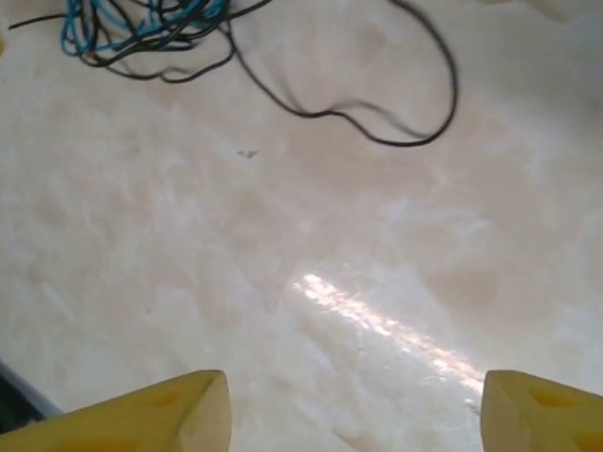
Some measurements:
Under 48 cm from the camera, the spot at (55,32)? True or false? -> true
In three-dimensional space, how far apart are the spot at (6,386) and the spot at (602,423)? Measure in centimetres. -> roughly 34.6 cm
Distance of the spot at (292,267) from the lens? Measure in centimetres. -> Around 24.1 cm.
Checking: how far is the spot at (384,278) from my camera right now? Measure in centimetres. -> Depth: 22.1 cm.
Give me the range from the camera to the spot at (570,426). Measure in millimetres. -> It's 70 mm away.
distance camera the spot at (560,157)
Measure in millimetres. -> Roughly 183 mm.
